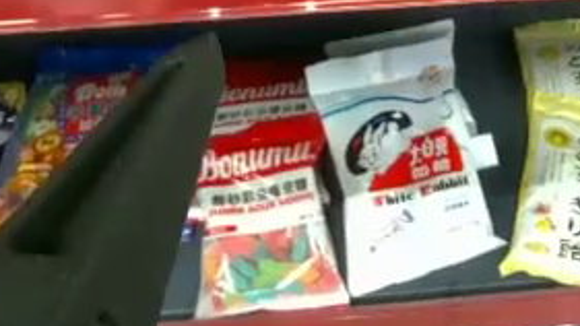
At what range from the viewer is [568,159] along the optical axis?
0.596 m

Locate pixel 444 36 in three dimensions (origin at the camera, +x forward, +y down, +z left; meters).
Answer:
(0.686, -0.131, -0.160)

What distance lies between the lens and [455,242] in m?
0.585

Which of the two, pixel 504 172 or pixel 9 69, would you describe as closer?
pixel 504 172

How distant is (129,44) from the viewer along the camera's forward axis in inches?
29.12

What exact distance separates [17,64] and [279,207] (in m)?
0.346

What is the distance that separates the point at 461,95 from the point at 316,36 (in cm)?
16.8

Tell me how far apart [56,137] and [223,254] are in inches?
8.01

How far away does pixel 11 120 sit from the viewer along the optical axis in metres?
0.744

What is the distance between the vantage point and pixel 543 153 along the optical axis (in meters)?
0.606

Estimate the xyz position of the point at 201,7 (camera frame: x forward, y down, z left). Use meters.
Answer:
(0.261, -0.059, 0.032)

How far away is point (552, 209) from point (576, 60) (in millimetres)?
176

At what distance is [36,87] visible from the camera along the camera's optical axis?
0.730 meters

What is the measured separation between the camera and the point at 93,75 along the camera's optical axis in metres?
0.722

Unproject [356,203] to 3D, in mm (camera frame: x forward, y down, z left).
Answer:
(604, 35, -59)

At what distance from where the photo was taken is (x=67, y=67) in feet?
2.406

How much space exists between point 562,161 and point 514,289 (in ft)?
0.410

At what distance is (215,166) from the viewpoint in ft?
2.096

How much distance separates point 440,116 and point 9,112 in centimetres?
43.0
